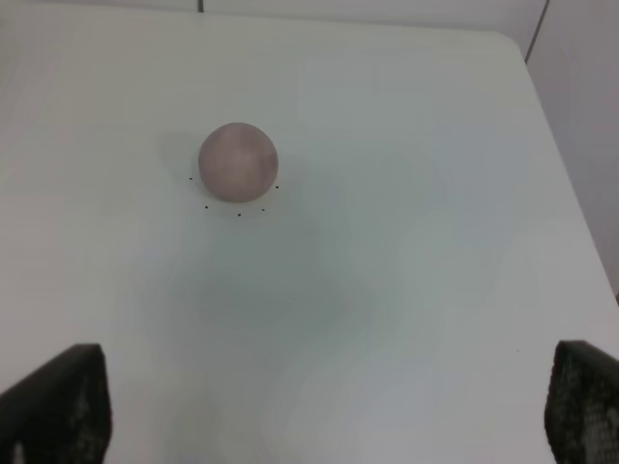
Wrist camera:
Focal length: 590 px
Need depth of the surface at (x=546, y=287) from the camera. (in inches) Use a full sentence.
The range from the camera to the surface at (x=546, y=287) is 17.5 in.
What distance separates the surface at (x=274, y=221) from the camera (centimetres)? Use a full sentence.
From the lens, the surface at (x=274, y=221) is about 47.0 cm away.
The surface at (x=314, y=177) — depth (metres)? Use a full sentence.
Relative to the camera, the surface at (x=314, y=177) sits at a depth of 0.507 m.
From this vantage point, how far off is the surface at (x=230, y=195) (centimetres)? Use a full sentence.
The estimated depth of the surface at (x=230, y=195) from the camera is 46.0 cm.
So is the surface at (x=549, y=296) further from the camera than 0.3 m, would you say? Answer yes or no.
Yes.
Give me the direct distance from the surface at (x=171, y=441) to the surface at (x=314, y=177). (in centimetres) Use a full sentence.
The actual distance between the surface at (x=171, y=441) and the surface at (x=314, y=177) is close to 24.7 cm.
